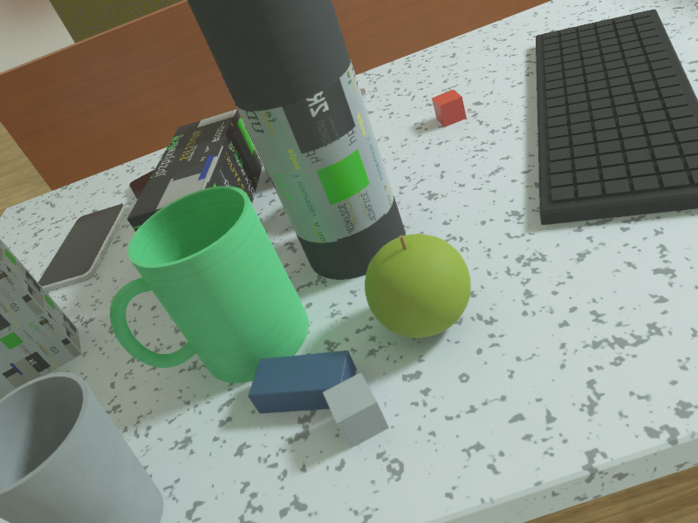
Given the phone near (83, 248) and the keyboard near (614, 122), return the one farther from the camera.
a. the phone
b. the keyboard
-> a.
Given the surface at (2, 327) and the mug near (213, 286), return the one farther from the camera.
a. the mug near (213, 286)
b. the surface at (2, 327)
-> b.
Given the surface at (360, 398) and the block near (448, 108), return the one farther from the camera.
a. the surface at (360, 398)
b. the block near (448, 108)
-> b.
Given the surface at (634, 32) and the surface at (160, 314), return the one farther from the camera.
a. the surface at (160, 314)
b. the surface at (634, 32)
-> b.
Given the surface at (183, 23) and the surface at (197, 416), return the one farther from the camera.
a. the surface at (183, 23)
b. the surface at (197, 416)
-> a.
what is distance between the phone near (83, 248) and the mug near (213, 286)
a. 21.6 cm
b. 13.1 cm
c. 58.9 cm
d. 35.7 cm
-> d.
